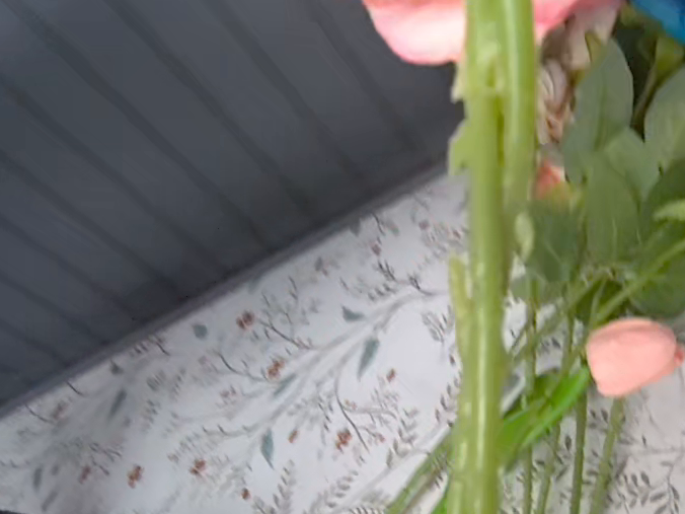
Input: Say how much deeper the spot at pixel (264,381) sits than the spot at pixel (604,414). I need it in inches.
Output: It's 8.0 in deeper.
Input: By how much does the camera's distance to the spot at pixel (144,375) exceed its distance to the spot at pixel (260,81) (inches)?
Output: Estimated 3.8 in.
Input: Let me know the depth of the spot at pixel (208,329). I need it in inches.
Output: It's roughly 25.1 in from the lens.
